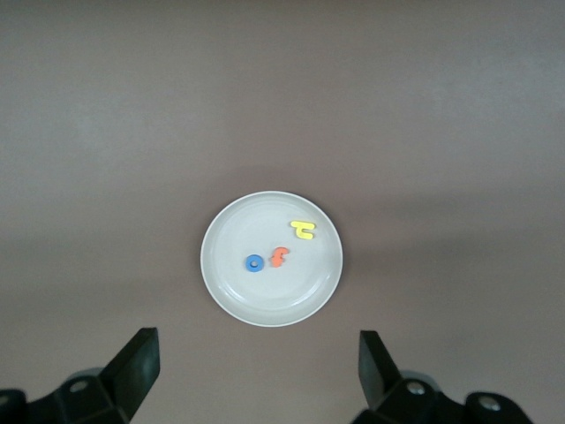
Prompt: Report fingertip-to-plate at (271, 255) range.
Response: 13.1in.

